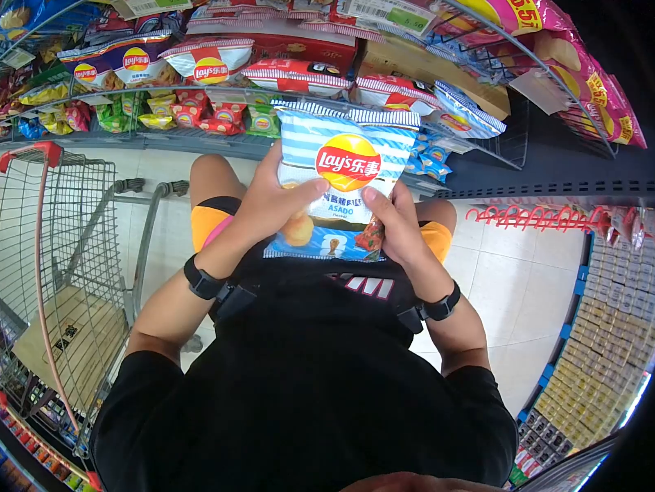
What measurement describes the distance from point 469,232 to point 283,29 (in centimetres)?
111.5

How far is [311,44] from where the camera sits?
378 mm

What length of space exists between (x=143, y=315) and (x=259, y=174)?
0.815 feet

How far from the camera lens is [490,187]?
0.61 meters

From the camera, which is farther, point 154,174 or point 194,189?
point 154,174

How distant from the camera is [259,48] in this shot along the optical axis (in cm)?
40.2

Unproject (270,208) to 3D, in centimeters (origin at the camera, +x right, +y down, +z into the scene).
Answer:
(-6.2, -4.1, 26.9)

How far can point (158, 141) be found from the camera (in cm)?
70.7

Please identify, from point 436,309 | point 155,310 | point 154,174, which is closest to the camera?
point 155,310

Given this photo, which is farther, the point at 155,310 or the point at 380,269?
the point at 380,269

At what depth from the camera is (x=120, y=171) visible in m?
0.82

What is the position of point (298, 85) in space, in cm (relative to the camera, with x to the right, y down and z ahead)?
(-3.8, -24.6, 33.0)

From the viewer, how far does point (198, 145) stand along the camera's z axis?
71.4 cm

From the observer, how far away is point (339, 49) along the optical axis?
1.265ft

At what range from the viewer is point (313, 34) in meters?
0.37

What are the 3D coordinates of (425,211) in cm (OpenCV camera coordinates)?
(24.5, -8.2, 58.6)

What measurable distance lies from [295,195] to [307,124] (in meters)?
0.08

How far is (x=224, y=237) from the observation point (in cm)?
28.1

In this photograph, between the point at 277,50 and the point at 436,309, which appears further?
the point at 277,50

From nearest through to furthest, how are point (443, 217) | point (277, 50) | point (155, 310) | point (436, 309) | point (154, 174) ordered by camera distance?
point (155, 310)
point (436, 309)
point (277, 50)
point (443, 217)
point (154, 174)

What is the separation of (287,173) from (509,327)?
1.52m

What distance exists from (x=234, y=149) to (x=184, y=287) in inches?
23.60

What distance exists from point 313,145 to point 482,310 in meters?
1.33
